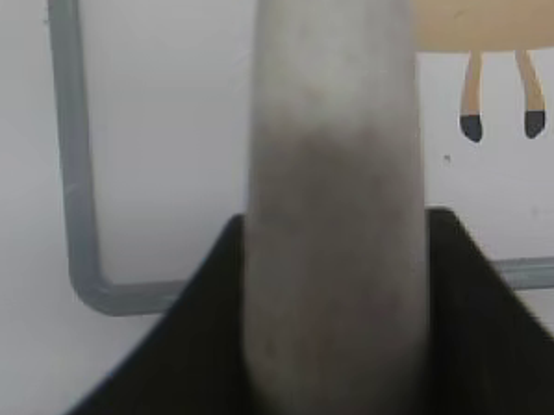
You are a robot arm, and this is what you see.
point (367, 332) camera depth ... 87mm
spatial distance point (430, 384) to point (204, 80) ... 149mm
sensor-to-point (204, 80) distance ... 230mm
depth to point (110, 232) ... 240mm
estimated depth of point (430, 384) ... 93mm
point (523, 247) range from camera ... 227mm
